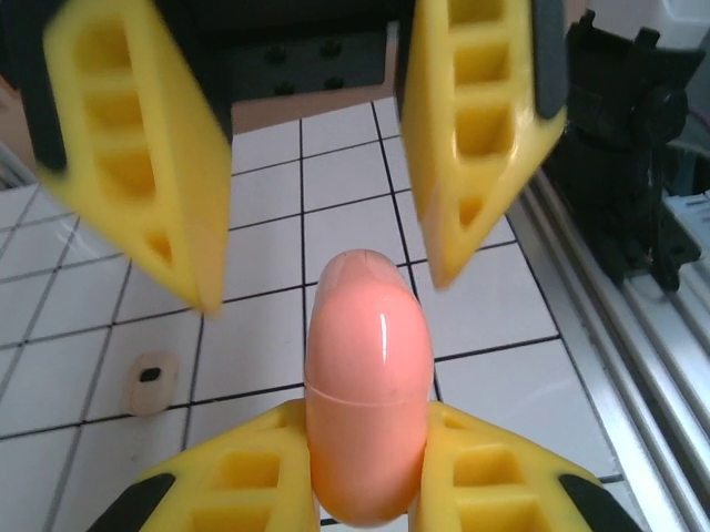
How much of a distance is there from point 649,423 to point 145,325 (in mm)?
421

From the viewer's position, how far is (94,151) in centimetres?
8.2

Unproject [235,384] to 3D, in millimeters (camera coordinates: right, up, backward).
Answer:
(-97, -96, -364)

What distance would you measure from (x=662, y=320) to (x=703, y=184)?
0.160m

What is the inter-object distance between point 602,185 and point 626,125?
0.074 m

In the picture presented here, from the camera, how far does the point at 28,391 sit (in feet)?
1.332

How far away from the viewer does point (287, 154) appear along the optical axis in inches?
21.86

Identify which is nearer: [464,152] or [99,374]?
[464,152]

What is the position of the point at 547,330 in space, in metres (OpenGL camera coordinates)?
(0.149, -0.048, -0.335)

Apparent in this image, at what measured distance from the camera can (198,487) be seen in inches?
2.39

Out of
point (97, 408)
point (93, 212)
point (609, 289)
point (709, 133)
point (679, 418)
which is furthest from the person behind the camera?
point (709, 133)

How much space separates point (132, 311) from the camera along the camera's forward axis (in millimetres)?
441

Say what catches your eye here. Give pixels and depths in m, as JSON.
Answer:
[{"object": "charging case", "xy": [368, 321], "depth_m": 0.067}]

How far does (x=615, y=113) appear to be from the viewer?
30.6cm

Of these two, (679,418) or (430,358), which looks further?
(679,418)

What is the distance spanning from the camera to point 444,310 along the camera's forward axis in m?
0.366

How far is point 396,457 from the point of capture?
2.70 inches

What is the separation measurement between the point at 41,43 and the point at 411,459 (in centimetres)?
9.9
